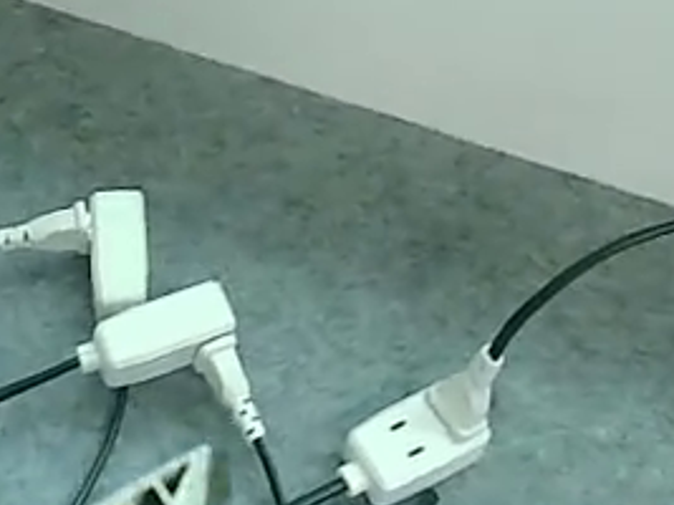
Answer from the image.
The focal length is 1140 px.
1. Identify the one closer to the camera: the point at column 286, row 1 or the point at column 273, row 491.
point at column 273, row 491
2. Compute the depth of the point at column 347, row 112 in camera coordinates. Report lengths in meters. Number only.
0.538
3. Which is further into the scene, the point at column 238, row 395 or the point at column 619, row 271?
point at column 619, row 271
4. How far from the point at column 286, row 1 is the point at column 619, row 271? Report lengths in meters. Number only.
0.191
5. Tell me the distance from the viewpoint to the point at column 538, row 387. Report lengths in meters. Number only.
0.465
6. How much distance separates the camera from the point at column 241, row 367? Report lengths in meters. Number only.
0.415
